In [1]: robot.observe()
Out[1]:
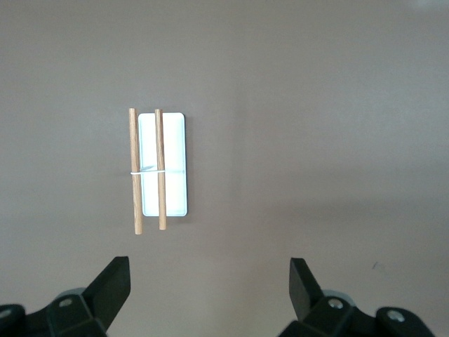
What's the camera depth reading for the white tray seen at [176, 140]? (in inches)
24.7 inches
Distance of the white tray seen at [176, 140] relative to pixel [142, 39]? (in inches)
9.5 inches
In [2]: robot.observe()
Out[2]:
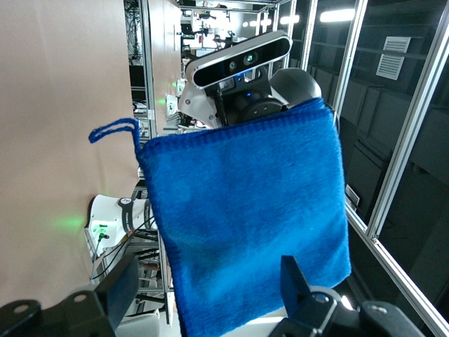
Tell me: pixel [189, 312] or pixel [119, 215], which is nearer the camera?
pixel [189, 312]
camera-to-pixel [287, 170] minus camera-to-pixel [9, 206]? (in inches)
-16.2 inches
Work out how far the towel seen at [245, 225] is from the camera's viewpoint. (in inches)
5.8 inches
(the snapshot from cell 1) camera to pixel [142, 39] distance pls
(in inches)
24.1 inches
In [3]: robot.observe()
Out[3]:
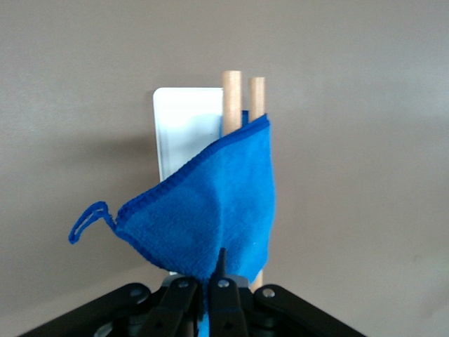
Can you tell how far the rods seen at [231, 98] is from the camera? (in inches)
8.3 inches
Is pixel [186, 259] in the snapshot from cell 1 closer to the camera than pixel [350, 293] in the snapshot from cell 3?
no
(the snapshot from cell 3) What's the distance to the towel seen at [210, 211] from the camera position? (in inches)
5.7 inches
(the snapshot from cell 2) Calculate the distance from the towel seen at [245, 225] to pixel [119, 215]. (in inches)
37.4 inches
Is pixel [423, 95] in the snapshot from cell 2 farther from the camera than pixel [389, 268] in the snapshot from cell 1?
yes
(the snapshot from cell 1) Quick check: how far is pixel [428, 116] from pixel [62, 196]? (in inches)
34.5 inches
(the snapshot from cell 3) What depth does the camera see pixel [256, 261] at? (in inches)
7.4 inches
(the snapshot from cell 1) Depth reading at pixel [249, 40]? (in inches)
23.7 inches
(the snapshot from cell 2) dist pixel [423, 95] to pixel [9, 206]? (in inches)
46.7 inches
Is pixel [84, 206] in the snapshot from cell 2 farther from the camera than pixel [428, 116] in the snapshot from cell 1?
yes
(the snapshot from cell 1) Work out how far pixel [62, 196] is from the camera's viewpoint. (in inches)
25.9 inches
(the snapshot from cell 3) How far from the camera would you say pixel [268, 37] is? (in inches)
14.7 inches
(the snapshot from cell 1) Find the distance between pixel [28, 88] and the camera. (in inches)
25.0 inches
